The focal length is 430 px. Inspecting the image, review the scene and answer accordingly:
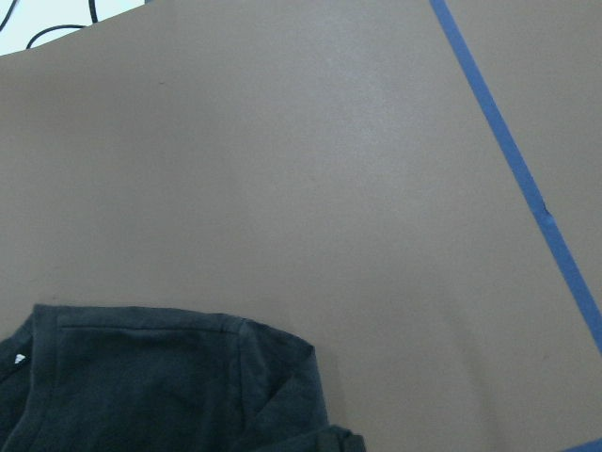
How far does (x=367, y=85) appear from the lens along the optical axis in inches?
12.41

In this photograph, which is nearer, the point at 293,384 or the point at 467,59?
the point at 293,384

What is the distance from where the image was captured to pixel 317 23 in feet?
1.099

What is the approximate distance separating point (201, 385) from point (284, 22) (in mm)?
272

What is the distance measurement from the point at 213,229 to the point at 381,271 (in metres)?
0.117

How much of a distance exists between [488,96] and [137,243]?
0.265 m

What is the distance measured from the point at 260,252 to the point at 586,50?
0.873ft

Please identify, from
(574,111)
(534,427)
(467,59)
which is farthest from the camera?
(467,59)

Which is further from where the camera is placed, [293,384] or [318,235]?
[318,235]

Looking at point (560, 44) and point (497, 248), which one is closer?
point (497, 248)

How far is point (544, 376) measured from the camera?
0.250 m

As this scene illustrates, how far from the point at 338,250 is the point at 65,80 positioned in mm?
262

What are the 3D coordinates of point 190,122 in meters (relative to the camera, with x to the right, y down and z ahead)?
(-0.084, -0.076, 0.326)

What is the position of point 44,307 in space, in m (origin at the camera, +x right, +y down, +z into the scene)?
(-0.174, 0.056, 0.293)

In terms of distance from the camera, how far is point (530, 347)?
25.5 centimetres

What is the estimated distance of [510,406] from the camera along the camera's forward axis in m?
0.249

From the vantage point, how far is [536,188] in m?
0.280

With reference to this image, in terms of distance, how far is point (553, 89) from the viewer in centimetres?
29.6

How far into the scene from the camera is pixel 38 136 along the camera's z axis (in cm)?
34.0

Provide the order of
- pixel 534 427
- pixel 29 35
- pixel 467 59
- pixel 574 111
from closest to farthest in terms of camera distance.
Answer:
pixel 534 427 → pixel 574 111 → pixel 467 59 → pixel 29 35

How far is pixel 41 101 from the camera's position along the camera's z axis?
1.144ft

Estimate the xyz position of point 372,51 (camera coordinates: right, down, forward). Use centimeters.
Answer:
(5.2, -12.8, 32.2)

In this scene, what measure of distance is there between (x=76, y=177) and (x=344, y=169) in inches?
7.88
